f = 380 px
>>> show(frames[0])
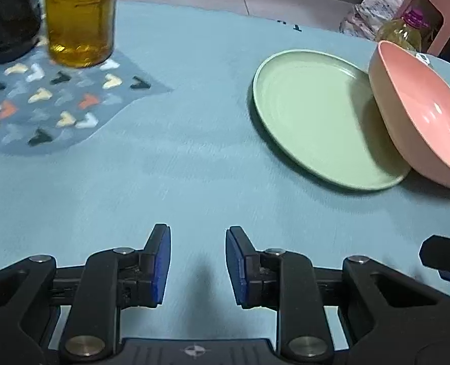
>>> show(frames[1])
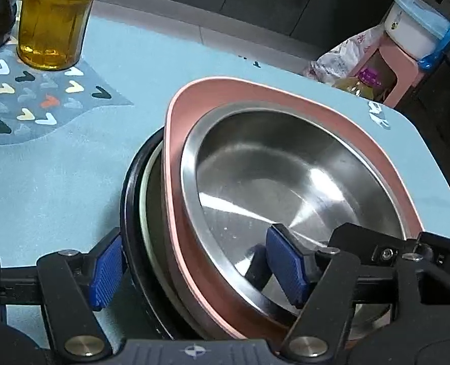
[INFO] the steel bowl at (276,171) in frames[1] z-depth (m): 0.20
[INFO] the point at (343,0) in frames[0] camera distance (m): 1.44
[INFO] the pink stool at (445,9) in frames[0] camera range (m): 0.85
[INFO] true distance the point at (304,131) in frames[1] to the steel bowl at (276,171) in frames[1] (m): 0.03
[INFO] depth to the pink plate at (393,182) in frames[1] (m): 0.19
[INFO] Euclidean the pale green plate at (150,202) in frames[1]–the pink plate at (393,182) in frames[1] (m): 0.13
